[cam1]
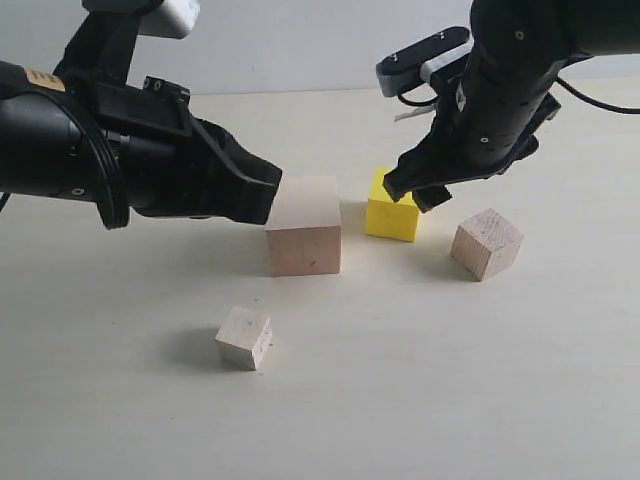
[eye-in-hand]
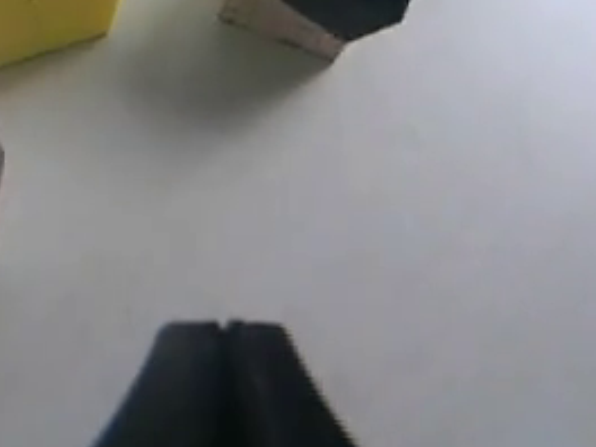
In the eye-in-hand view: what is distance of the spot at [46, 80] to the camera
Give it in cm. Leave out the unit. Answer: 38.3
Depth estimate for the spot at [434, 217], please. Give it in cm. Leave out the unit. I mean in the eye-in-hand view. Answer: 40.9
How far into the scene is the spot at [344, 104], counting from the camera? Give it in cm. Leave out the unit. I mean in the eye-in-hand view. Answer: 41.8
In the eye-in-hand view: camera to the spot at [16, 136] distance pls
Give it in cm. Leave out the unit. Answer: 37.1
